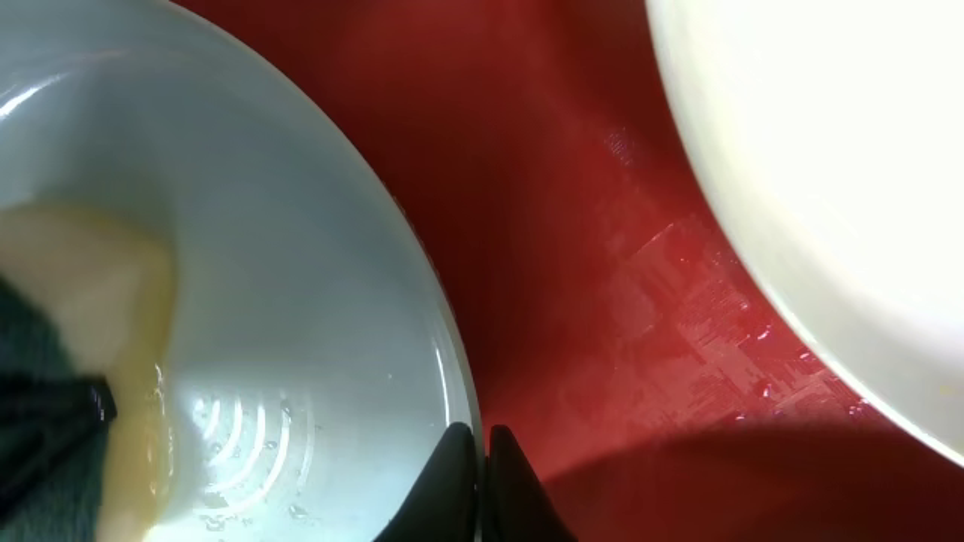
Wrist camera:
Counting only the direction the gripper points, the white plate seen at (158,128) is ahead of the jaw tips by 45 mm.
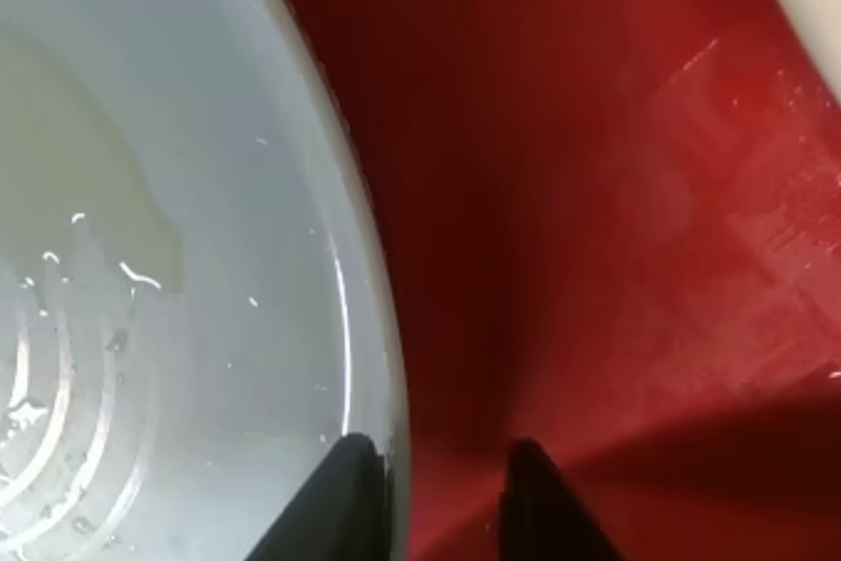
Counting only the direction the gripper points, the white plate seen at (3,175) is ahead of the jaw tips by 25 mm.
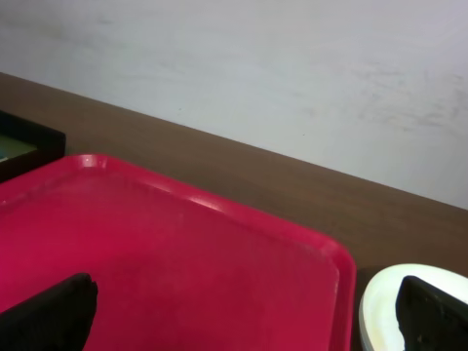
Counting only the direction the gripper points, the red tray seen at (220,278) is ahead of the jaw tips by 178 mm.
